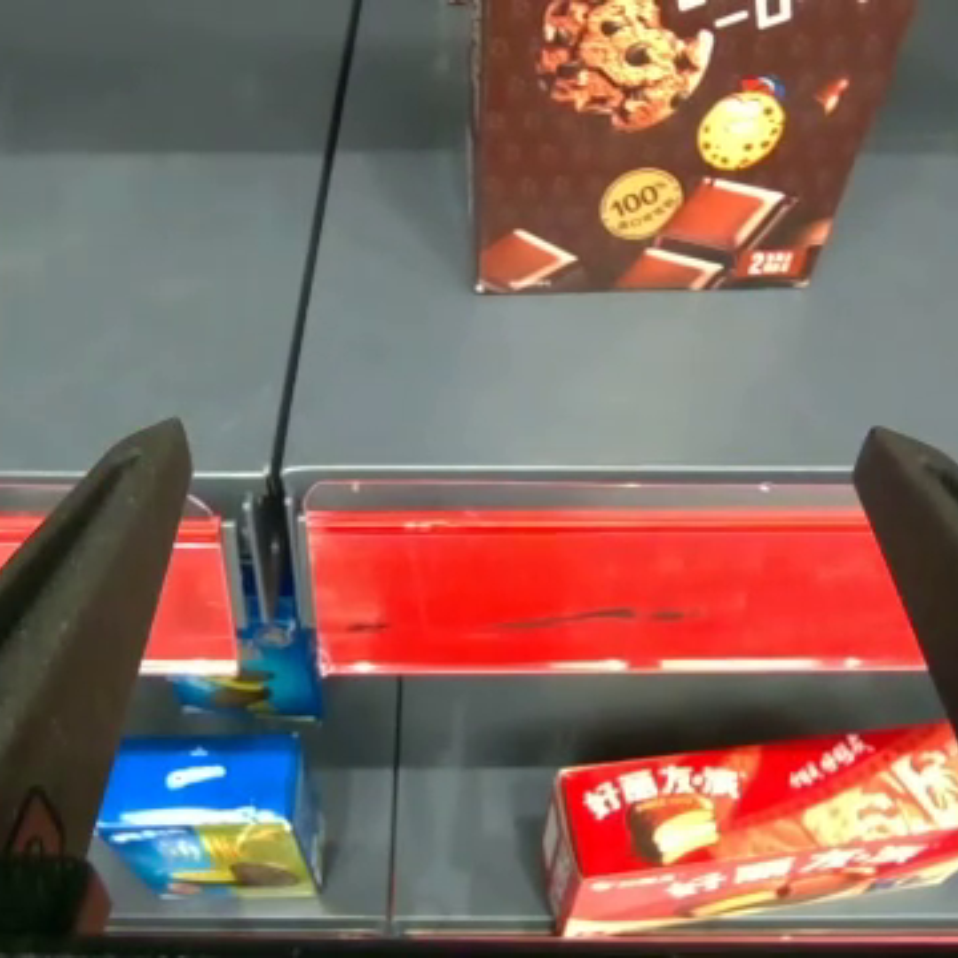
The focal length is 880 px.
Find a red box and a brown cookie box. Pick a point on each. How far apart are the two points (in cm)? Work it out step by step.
Red box: pixel (698, 836), depth ≈ 43.8 cm
Brown cookie box: pixel (674, 110), depth ≈ 19.6 cm
Gap in the image plane ≈ 27.3 cm
Depth gap = 43.8 - 19.6 = 24.2 cm
Total distance = √(gap in the image plane² + depth gap²) = √(27.3² + 24.2²) = 36.5 cm
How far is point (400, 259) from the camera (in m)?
0.244
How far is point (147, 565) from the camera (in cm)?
10.4
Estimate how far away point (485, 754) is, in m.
0.576
